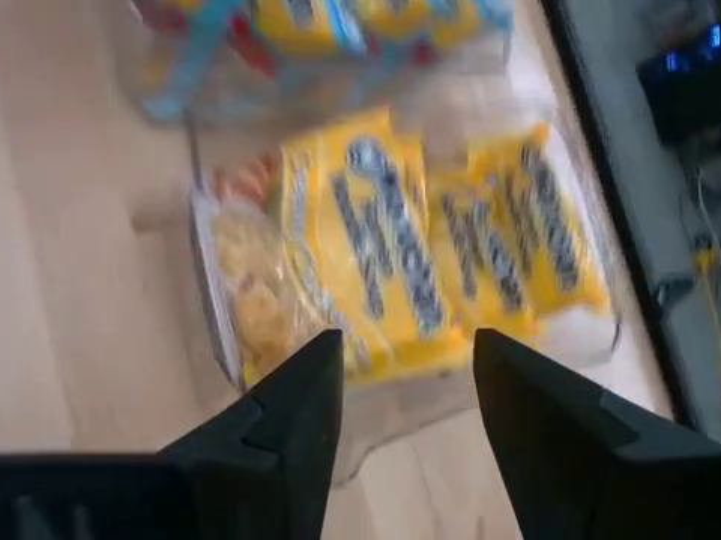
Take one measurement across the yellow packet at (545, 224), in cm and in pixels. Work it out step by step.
Real size ≈ 11.0 cm
Opposite edges: (517, 140), (572, 305)
Size in pixels = √((572 - 517)² + (305 - 140)²) = 174 px
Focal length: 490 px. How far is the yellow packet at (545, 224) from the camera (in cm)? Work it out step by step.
Depth = focal length · real size / size in pixels = 490 · 11.0 / 174 = 31.0 cm
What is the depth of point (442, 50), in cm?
32.2
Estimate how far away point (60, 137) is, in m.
0.254
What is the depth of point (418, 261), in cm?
24.5
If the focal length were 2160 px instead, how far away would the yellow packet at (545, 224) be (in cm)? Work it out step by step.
Depth = focal length · real size / size in pixels = 2160 · 11.0 / 174 = 136.6 cm
